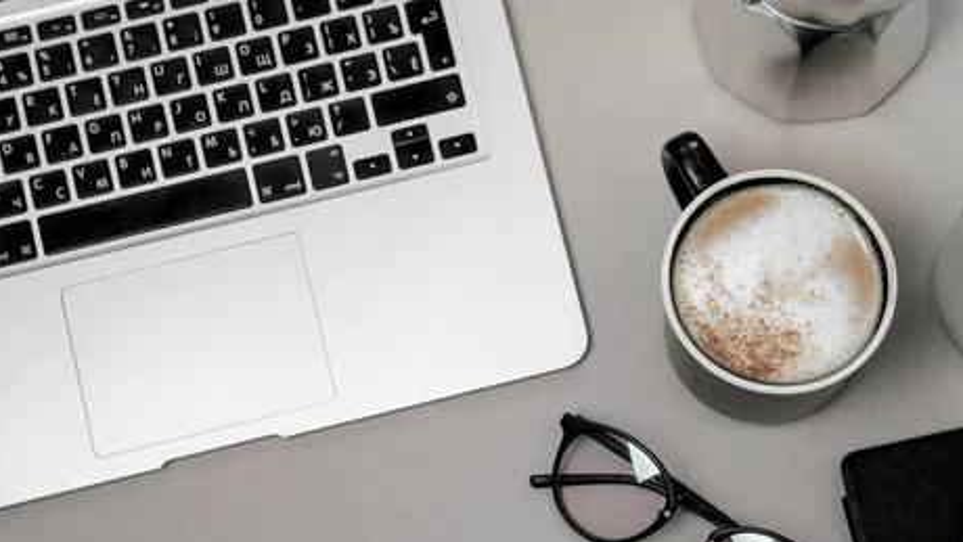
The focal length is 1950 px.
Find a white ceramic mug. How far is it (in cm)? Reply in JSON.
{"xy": [687, 354], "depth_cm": 77.6}
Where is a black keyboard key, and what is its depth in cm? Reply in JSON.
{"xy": [145, 212], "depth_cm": 83.0}
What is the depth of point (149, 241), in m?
0.83
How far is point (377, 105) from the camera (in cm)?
82.4
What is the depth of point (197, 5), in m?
0.83
